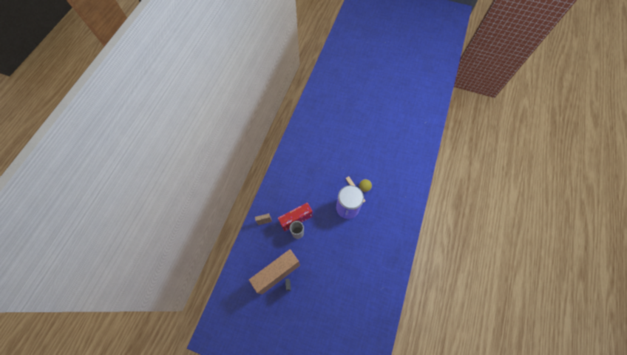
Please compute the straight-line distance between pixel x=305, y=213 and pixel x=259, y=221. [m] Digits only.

0.144

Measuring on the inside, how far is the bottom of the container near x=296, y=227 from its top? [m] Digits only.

0.065

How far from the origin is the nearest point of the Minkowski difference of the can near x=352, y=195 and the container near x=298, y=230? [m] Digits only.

0.121

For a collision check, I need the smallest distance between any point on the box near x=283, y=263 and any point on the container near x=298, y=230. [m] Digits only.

0.048

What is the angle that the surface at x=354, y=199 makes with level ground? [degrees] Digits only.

0

